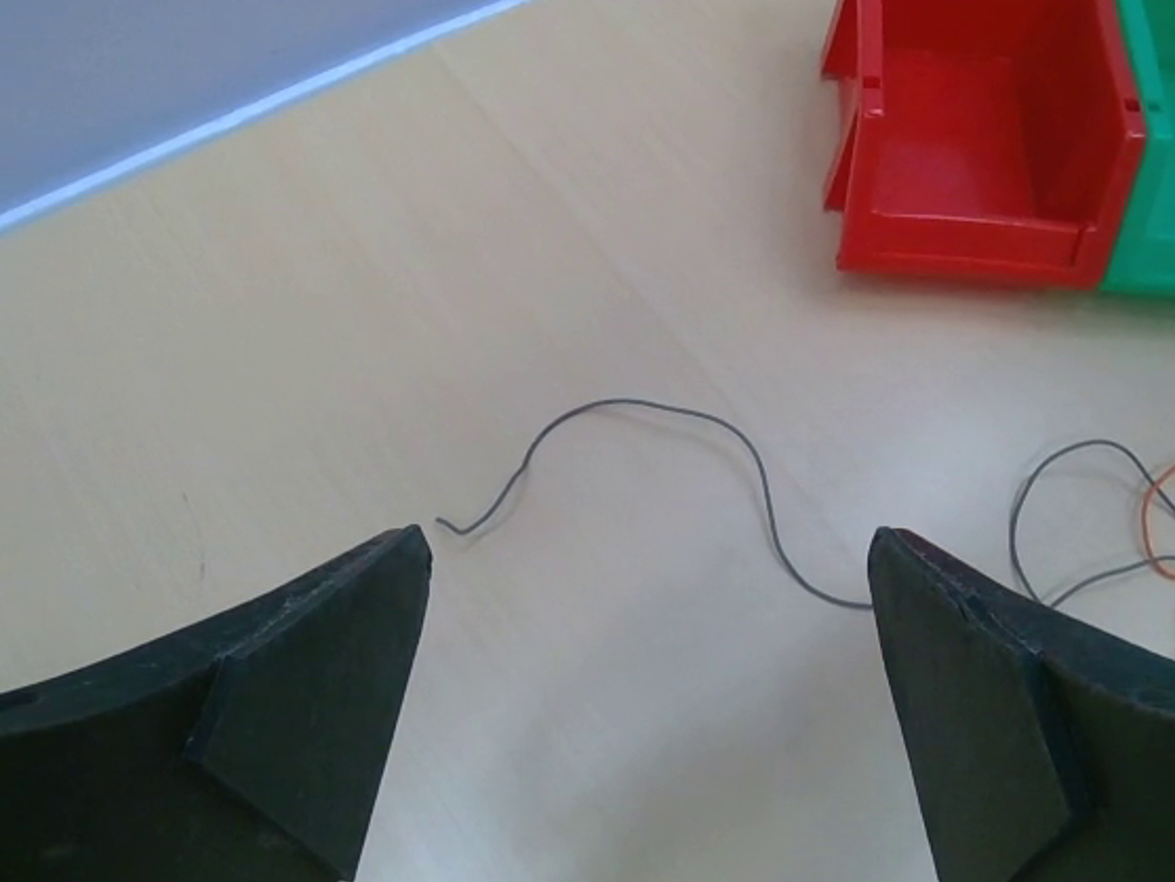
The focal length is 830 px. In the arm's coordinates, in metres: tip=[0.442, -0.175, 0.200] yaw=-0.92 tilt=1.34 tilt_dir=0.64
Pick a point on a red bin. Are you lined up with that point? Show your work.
Red bin: pixel (994, 127)
Going straight down, the gripper lands at: (644, 704)
Error right in the picture ≈ 0.182 m
Error up in the picture ≈ 0.293 m
Picture right, in the arm's axes = (cos(yaw), sin(yaw)) = (cos(-0.92), sin(-0.92)) = (0.606, -0.796)
Picture up, in the arm's axes = (-sin(yaw), cos(yaw)) = (0.796, 0.606)
Move = error right · picture right + error up · picture up = 0.182 · (0.606, -0.796) + 0.293 · (0.796, 0.606) = (0.344, 0.033) m
New position = tip + move = (0.442, -0.175) + (0.344, 0.033) = (0.786, -0.142) m
Length of the move = √(0.344² + 0.033²) = 0.346 m
Lined up (within 0.02 m)? 0.346 ≥ 0.02, so no
